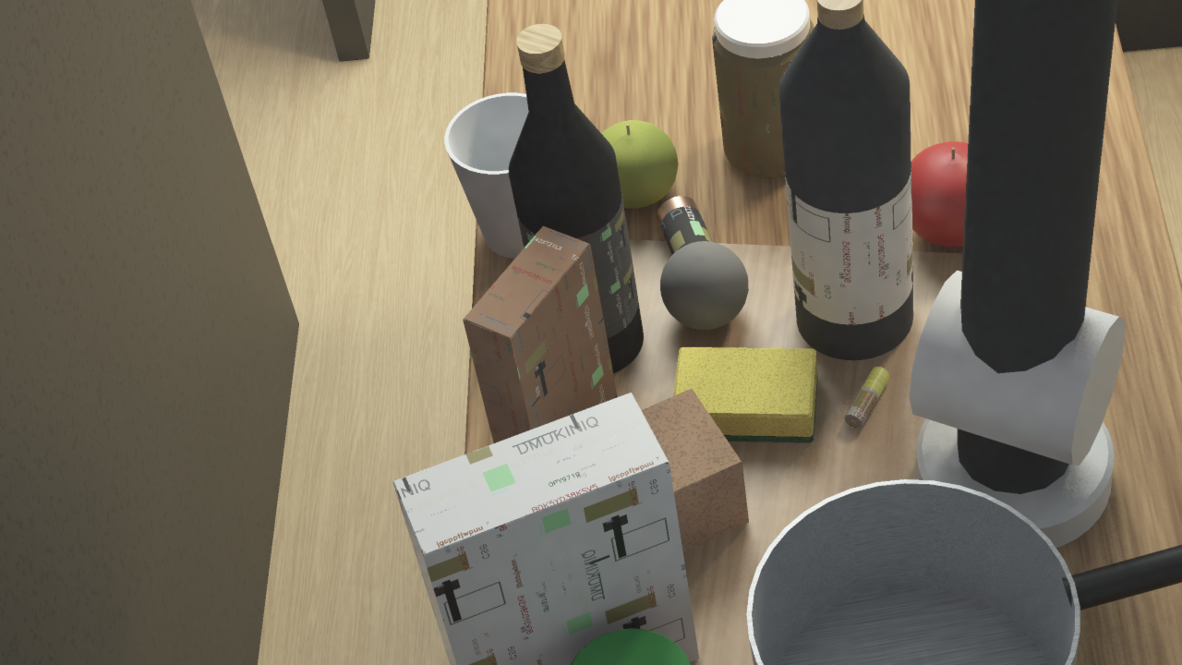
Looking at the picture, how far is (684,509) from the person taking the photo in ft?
4.75

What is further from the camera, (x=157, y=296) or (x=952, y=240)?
(x=157, y=296)

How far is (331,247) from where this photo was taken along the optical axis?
2617 millimetres

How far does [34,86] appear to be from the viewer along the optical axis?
168.6cm

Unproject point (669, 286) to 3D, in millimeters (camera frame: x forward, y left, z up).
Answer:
(1581, -59, 34)

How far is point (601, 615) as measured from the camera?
4.416ft

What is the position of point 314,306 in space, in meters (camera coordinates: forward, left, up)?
(2.555, 0.332, 0.032)

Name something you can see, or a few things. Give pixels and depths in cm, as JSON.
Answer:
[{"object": "ball", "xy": [704, 285], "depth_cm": 156.8}, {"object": "box", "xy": [541, 338], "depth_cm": 142.6}]

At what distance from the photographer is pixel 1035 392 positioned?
1344mm

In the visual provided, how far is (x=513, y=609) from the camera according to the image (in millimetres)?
1308

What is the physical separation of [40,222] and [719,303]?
54.2cm

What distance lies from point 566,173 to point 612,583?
295mm

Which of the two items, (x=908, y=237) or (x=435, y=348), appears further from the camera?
(x=435, y=348)

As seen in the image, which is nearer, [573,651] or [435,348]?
[573,651]

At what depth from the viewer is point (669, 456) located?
1450 millimetres

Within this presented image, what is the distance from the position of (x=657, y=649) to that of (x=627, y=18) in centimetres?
72.9

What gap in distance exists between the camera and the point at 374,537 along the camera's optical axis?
2.31m

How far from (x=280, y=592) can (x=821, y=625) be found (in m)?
0.99
